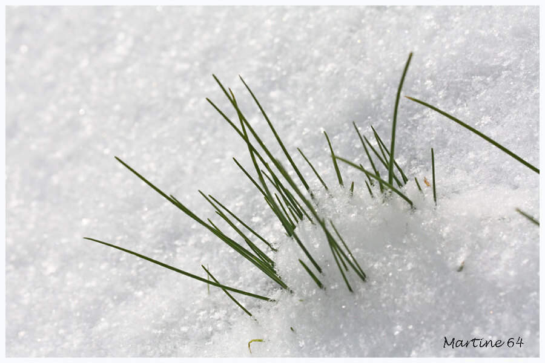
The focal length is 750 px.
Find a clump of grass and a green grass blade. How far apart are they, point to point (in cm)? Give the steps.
Clump of grass: pixel (294, 198), depth ≈ 24.6 cm
Green grass blade: pixel (181, 271), depth ≈ 23.6 cm
Offset in the image plane ≈ 4.2 cm
Depth offset = 24.6 − 23.6 = 1.0 cm
Distance = √(offset in the image plane² + depth offset²) = √(4.2² + 1.0²) = 4.3 cm
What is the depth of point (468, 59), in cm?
29.7
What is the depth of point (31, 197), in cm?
35.0
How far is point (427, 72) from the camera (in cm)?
30.2
